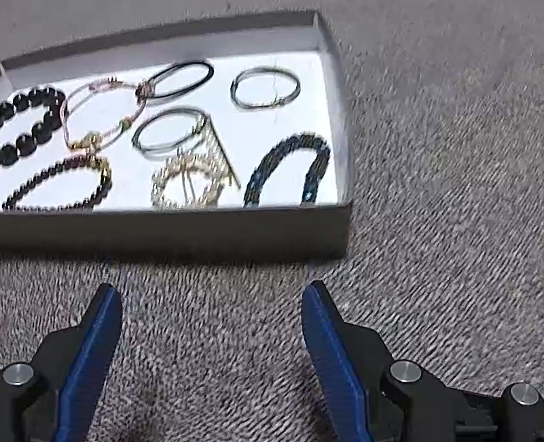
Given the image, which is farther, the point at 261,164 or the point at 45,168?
the point at 45,168

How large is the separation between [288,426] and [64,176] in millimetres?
198

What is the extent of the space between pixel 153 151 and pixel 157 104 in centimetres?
5.2

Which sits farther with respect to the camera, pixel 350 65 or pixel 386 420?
pixel 350 65

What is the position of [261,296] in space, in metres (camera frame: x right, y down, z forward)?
(-0.004, 0.032, 0.176)

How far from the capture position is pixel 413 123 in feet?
0.791

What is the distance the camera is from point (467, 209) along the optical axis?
195mm

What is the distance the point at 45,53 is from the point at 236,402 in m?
0.320

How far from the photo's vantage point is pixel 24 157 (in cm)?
25.8

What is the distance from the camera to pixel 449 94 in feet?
0.847

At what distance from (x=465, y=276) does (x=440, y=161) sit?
0.075 metres

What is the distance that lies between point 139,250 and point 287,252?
0.225 feet

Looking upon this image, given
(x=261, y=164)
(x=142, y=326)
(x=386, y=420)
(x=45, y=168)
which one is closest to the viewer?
(x=386, y=420)

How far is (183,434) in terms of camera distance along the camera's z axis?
5.40 inches

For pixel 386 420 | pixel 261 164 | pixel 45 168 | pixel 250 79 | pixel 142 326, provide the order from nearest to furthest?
pixel 386 420
pixel 142 326
pixel 261 164
pixel 45 168
pixel 250 79

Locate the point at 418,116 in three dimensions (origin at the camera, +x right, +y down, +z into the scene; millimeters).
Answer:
(93, -63, 245)

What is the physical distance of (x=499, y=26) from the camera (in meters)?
0.325

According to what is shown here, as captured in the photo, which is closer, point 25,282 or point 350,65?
point 25,282

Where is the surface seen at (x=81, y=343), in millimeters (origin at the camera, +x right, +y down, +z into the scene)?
(-42, 29, 85)

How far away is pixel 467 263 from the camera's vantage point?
0.175 m

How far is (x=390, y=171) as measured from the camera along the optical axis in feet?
0.713

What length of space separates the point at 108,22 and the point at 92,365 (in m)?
0.418

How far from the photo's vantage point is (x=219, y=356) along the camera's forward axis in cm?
15.9
